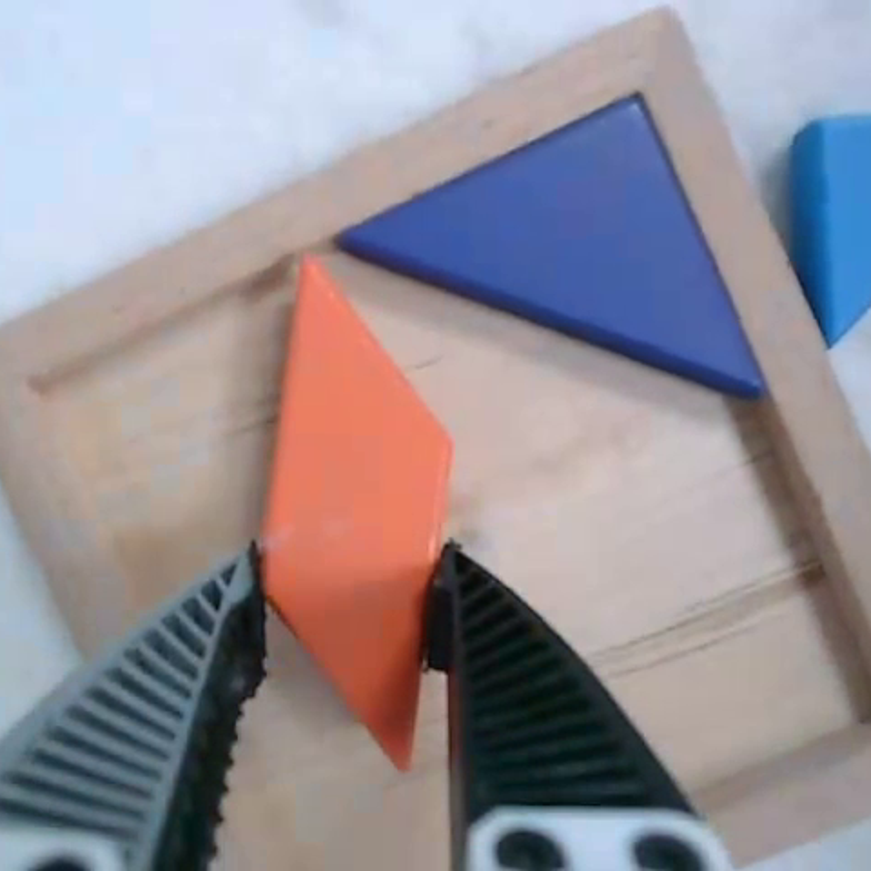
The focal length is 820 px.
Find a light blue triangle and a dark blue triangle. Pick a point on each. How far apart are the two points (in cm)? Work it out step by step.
Light blue triangle: at (842, 207), depth ≈ 12.0 cm
Dark blue triangle: at (588, 238), depth ≈ 12.1 cm
Offset across the image ≈ 3.7 cm
Depth offset = 12.1 - 12.0 = 0.1 cm
Total distance = √(offset across the image² + depth offset²) = √(3.7² + 0.1²) = 3.7 cm
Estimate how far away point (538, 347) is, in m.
0.13
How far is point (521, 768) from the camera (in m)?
0.08
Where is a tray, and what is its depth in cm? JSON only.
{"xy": [57, 492], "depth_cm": 13.0}
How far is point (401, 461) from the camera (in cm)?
11.7
